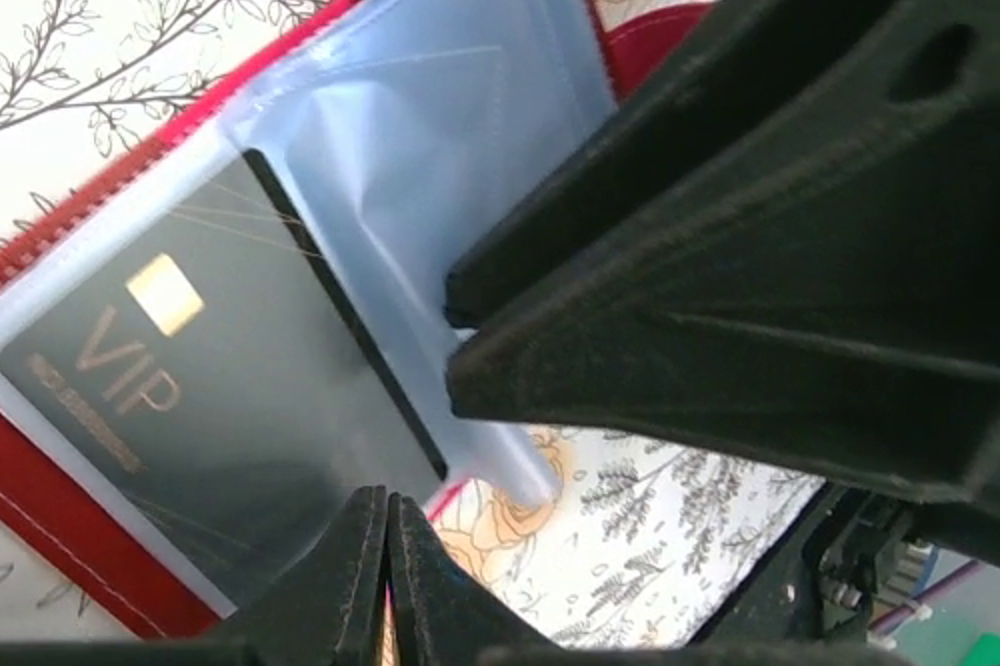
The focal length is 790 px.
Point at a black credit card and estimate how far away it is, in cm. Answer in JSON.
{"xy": [213, 369], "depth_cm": 14.2}
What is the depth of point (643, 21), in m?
0.182
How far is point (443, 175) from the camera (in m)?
0.156
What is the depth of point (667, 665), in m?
0.033
